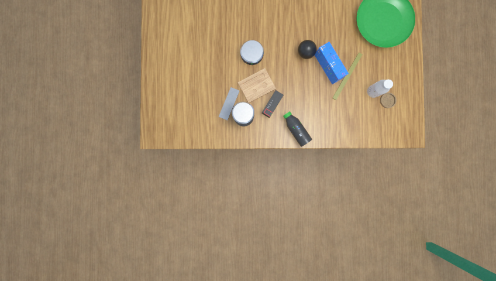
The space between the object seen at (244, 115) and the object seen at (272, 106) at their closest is 1.1 inches.
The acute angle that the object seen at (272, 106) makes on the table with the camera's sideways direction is 58°.
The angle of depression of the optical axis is 88°.
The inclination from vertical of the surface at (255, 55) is 90°.
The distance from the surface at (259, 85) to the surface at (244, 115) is 6.6 inches.
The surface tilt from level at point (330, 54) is 0°.
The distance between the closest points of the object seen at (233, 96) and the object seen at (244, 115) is 0.5 inches.
